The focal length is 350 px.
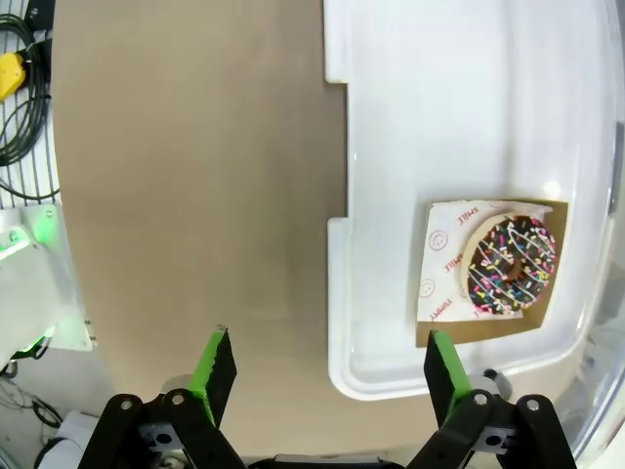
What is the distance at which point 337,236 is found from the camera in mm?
266

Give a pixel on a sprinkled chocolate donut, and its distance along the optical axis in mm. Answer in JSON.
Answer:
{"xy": [510, 264], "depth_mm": 266}

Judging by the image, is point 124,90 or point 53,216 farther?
point 53,216

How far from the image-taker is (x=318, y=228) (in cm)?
28.8

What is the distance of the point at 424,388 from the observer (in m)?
0.324

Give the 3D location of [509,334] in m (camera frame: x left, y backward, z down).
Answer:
(-0.187, -0.303, 0.090)

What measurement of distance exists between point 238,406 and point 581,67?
500 millimetres

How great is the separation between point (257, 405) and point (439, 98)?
34.3 centimetres

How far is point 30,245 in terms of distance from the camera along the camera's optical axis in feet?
1.274

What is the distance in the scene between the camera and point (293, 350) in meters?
0.324

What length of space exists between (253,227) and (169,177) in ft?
0.263

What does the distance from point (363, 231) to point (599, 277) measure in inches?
11.47

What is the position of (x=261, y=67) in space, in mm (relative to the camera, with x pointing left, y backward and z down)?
(42, -243, -132)

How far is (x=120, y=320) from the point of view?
30.3 centimetres

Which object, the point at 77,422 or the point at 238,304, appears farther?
the point at 77,422

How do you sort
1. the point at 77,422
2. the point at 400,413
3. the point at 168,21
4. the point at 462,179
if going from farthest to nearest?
the point at 77,422
the point at 400,413
the point at 462,179
the point at 168,21

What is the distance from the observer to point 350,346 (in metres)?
0.316

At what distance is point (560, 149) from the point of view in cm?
27.5
